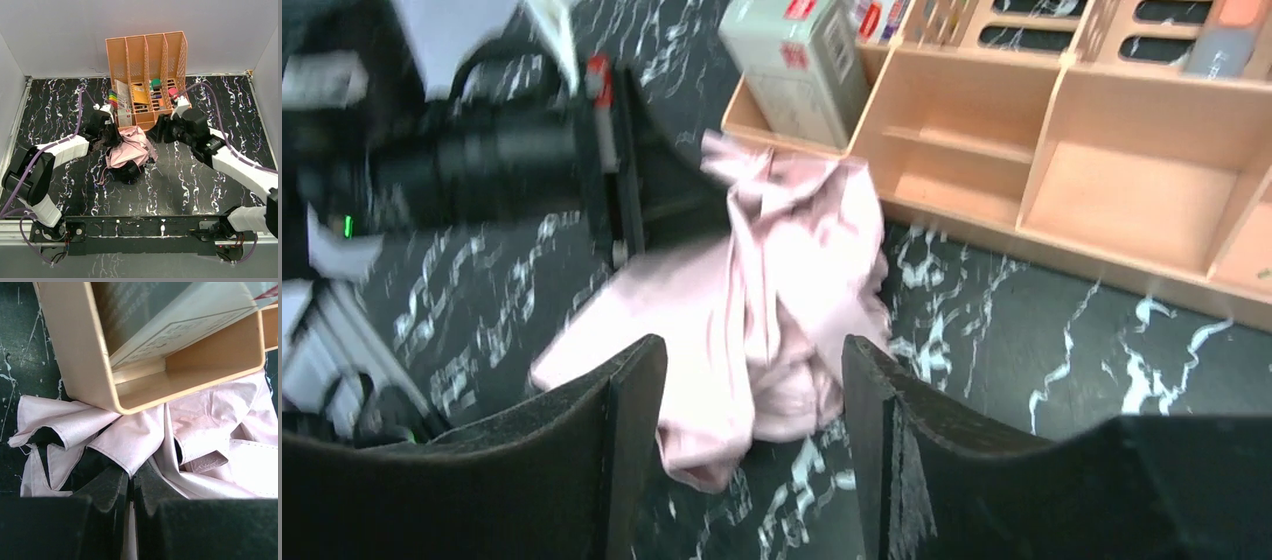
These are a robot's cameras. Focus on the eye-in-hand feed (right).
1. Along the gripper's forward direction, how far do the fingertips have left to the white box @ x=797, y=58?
153 mm
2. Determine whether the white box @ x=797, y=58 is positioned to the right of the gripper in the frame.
yep
